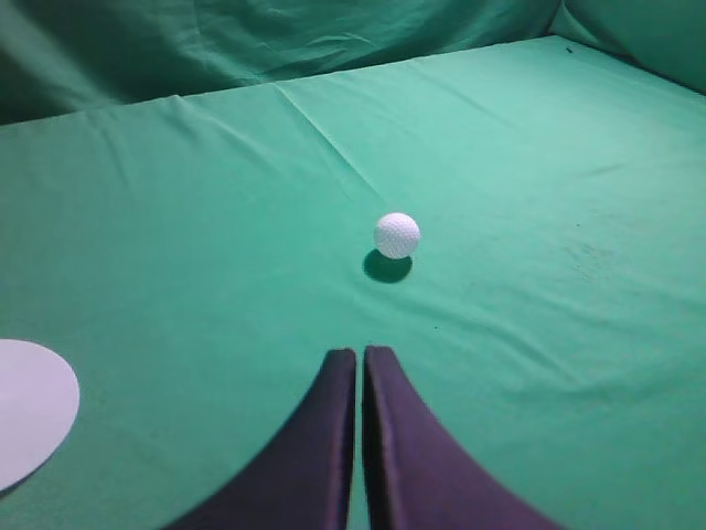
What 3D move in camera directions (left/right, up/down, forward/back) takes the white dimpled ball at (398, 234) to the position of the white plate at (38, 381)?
24.2 centimetres left; 9.8 centimetres down; 8.6 centimetres back.

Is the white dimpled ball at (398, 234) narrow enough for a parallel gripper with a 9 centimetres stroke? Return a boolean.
True

